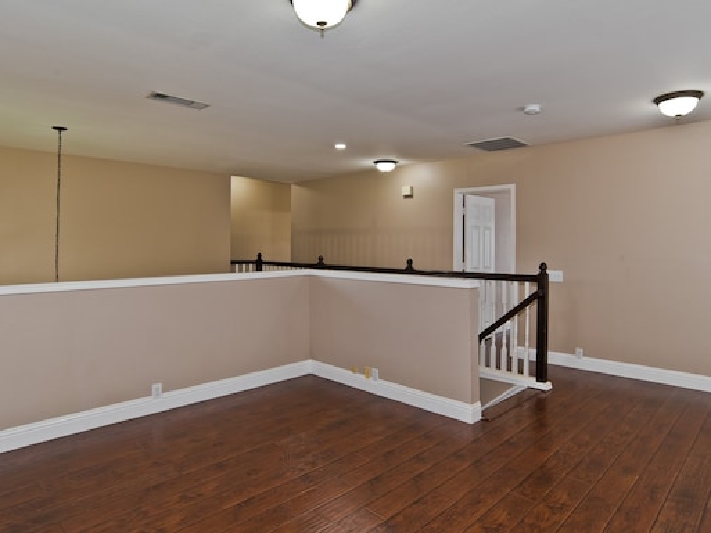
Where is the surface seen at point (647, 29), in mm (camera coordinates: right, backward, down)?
(1601, -2325, -1296)

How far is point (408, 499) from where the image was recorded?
2.38 meters

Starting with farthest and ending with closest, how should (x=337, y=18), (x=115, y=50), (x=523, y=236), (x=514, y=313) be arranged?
(x=523, y=236)
(x=514, y=313)
(x=115, y=50)
(x=337, y=18)

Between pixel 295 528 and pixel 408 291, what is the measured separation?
6.87ft

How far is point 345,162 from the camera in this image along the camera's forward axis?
20.9 ft

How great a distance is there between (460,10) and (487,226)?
181 inches

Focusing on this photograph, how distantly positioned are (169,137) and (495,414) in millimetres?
4414

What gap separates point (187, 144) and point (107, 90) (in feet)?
6.13

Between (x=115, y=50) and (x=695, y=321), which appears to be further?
(x=695, y=321)

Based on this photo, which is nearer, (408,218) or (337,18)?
(337,18)

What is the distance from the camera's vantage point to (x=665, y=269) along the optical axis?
13.9ft

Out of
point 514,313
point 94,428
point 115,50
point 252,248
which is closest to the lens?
point 115,50

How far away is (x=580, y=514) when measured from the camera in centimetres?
219

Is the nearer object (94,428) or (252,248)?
(94,428)

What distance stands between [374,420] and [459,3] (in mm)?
2864

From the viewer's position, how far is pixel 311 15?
2.03 metres

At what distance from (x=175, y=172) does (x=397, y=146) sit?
3718 millimetres

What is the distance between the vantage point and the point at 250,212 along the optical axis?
361 inches

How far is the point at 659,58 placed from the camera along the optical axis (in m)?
2.68

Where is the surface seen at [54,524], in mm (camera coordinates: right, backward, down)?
(-1479, -2265, 1273)

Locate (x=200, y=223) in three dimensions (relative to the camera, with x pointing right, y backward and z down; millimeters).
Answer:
(-2504, -7318, -698)

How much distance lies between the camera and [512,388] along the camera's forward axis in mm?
4167

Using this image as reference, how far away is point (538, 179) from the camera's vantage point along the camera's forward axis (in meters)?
5.13
